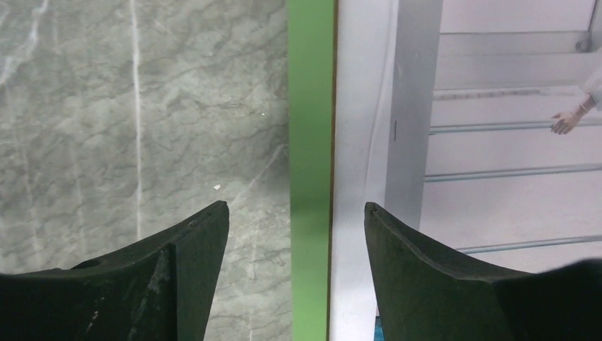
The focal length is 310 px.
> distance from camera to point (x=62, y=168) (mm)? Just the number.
187
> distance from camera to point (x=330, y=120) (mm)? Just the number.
150
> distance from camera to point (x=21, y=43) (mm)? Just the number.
169
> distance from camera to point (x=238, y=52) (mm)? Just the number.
159
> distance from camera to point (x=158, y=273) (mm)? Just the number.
81
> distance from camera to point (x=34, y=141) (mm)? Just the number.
184
